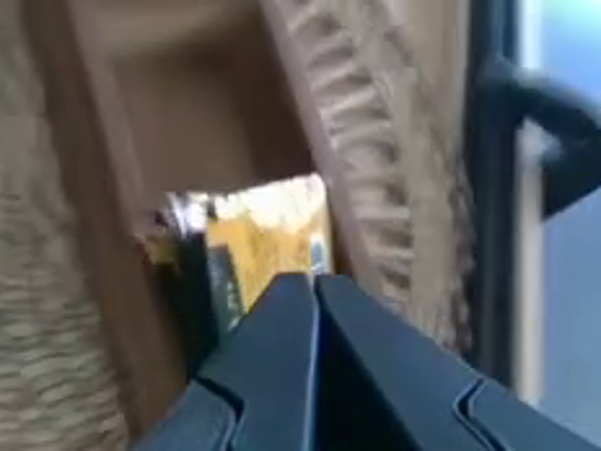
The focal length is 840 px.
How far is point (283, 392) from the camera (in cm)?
7.2
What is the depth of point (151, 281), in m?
0.243
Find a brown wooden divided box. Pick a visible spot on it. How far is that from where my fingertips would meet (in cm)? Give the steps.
Where the fingertips would meet: pixel (324, 310), depth ≈ 10.9 cm
Brown wooden divided box: pixel (185, 112), depth ≈ 32.3 cm
Forward = object depth − fingertip depth = 32.3 − 10.9 = 21.4 cm
Right of the fingertips ≈ -3.3 cm
Down from the fingertips ≈ -3.9 cm
Total distance = √(forward² + right² + down²) = √(21.4² + (-3.3)² + (-3.9)²) = 22.0 cm
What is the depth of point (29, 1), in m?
0.314
